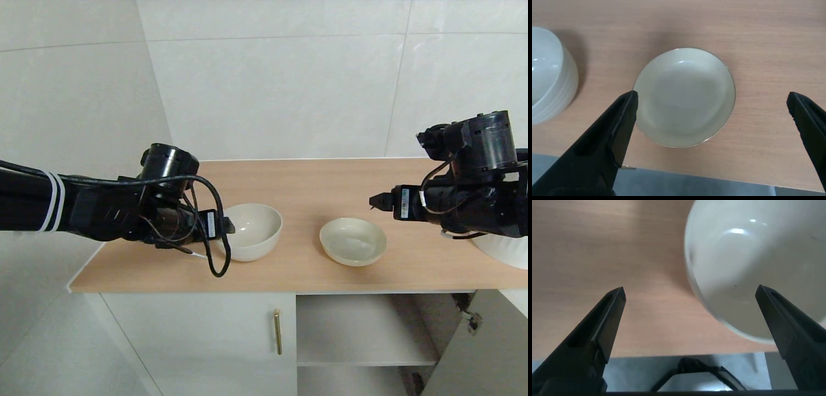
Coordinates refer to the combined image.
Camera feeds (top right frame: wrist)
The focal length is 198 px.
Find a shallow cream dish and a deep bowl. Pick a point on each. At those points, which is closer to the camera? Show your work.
Shallow cream dish: pixel (685, 97), depth ≈ 31.2 cm
Deep bowl: pixel (535, 72), depth ≈ 34.8 cm
Depths: 31.2 < 34.8
Closer to the camera: shallow cream dish
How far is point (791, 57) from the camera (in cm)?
30.8
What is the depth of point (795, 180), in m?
0.252
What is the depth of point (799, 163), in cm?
25.8
